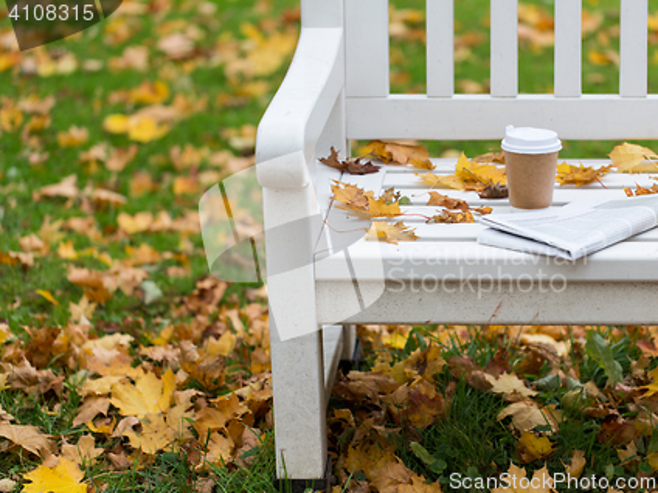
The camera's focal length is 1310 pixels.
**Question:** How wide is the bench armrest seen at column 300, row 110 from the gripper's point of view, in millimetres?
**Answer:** 79 millimetres

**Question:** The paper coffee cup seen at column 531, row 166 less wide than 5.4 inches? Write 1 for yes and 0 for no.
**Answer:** 1

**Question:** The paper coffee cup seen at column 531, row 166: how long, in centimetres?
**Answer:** 11.8 centimetres

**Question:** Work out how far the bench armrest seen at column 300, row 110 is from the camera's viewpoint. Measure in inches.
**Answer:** 71.7 inches

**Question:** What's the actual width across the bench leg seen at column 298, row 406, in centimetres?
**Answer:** 7.3 centimetres

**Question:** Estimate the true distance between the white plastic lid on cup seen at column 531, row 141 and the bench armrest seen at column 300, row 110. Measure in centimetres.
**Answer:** 34.4 centimetres

